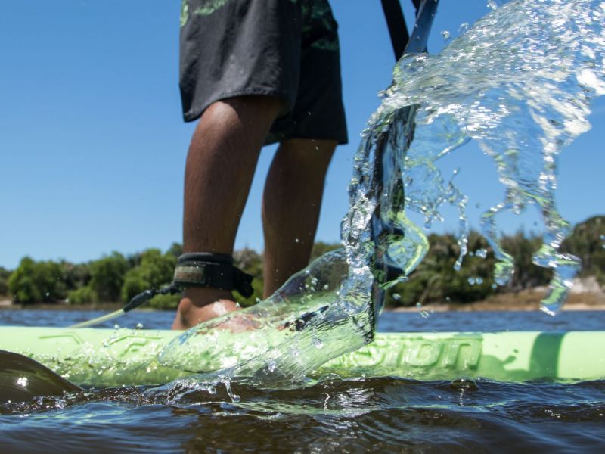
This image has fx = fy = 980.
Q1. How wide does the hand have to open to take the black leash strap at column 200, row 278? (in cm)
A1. 5.9 cm

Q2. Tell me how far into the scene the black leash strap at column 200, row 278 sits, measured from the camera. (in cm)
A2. 174.8 cm

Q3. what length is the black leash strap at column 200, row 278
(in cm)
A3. 24.0 cm

